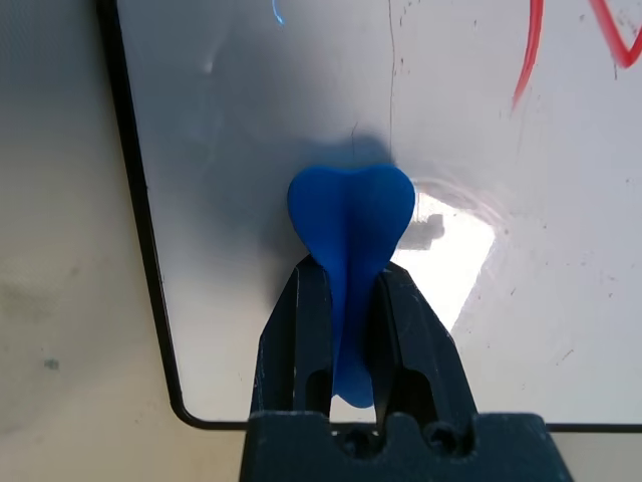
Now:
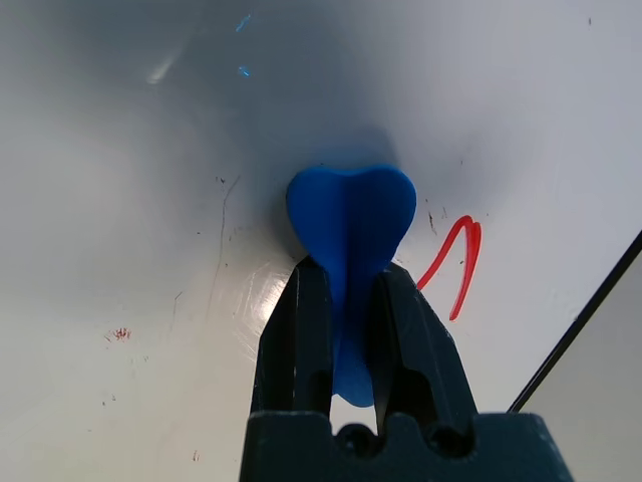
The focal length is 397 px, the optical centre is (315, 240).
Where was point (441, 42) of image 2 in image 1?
out of view
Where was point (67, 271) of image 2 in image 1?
[201, 207]
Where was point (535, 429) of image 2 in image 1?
on the gripper
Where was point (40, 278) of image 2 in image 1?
[179, 221]
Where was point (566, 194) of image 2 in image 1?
out of view
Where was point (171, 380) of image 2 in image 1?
hidden
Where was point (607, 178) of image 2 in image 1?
out of view
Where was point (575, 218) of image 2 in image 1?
out of view
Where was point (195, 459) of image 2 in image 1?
hidden
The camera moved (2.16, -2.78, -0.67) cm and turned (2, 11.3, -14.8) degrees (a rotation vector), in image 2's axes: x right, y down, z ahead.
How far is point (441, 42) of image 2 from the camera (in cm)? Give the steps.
Match in image 1: out of view, so can't triangulate
Estimated depth ≈ 10.7 cm
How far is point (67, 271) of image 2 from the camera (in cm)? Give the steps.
Match in image 1: (201, 207)
Lens distortion: small
Without the rotation = (201, 207) rotated by (-2, -11.3, 14.8) degrees = (123, 178)
Parallax in y = 178 - 271 = -93 px
Pixels from centre = 178 - 240 = -62 px
Depth = (focal length · move down - pixels from centre · move ahead) / parallax = (397 · (-2.78) - (-62) · (-0.67)) / (-93) = (-1103.66 - 41.54) / (-93) = -1145.2 / (-93) = 12.3 cm
